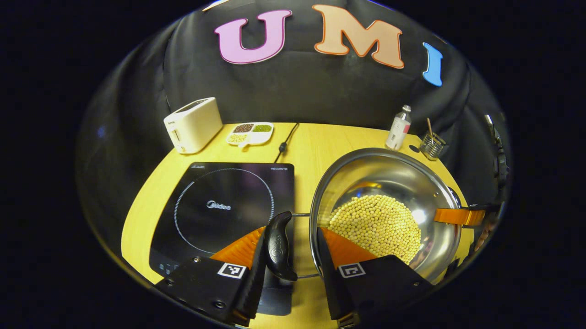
range to pixel (285, 99): 51.2 centimeters
camera range to pixel (204, 193): 24.4 centimeters
pixel (235, 181) depth value: 27.1 centimeters
closer one (pixel (199, 127), pixel (268, 86)): Pixel (199, 127)
